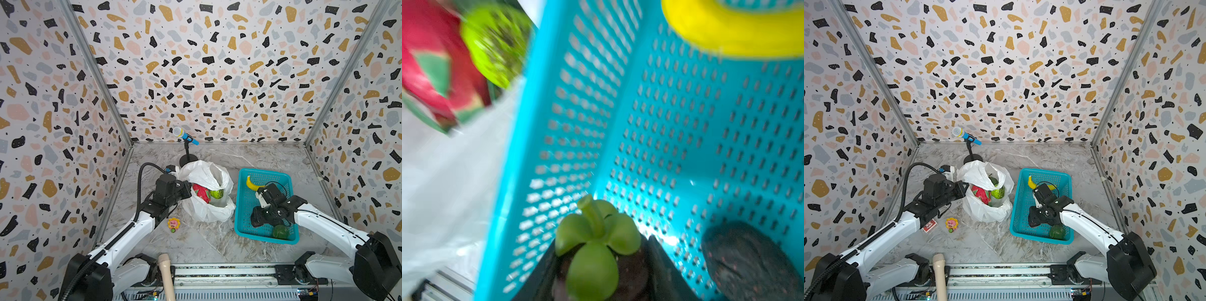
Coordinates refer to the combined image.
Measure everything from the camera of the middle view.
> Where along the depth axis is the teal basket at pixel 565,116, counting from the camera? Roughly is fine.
13 cm
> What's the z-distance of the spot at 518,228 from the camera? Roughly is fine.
13 cm
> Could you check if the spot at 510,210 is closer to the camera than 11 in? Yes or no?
yes
